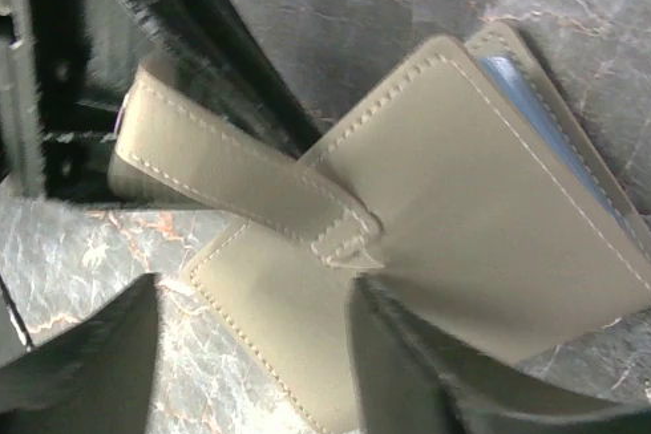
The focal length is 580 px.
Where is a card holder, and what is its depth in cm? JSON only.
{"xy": [453, 191], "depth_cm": 12.8}
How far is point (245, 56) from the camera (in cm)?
15.8
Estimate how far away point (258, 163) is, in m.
0.128
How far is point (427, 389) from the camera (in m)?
0.081
